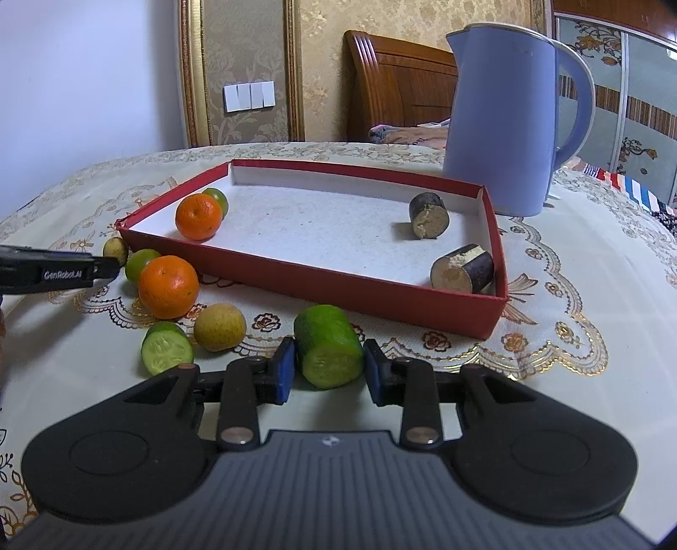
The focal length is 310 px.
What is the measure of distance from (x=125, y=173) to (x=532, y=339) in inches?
27.29

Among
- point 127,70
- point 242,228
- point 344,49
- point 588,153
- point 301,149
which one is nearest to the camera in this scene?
point 242,228

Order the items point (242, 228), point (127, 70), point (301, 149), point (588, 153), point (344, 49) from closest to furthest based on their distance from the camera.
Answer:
point (242, 228) → point (301, 149) → point (127, 70) → point (344, 49) → point (588, 153)

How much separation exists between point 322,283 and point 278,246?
0.303ft

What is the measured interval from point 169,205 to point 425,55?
4.598 feet

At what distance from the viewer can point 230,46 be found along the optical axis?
0.770 m

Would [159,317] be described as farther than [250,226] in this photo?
No

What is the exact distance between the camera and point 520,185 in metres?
0.313

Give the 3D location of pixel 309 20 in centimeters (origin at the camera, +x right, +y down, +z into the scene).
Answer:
(-8.0, -90.8, 88.8)

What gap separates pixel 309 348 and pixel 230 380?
5.3cm

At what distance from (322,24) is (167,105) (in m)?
0.638

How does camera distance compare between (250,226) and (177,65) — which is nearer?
(250,226)

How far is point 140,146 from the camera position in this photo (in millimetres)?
835

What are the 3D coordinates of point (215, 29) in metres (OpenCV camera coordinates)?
(-0.355, -0.738, 0.712)

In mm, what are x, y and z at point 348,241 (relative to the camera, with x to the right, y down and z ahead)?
(15, -23, 270)

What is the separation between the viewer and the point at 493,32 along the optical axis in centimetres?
24.0

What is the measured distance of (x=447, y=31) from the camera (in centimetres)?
124.6

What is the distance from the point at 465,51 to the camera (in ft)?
0.936

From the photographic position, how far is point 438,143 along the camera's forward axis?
3.186 ft

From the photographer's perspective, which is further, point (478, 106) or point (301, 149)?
point (301, 149)

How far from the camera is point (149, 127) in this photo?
32.44 inches

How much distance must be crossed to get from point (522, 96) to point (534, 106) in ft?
0.063

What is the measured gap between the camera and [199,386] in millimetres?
84
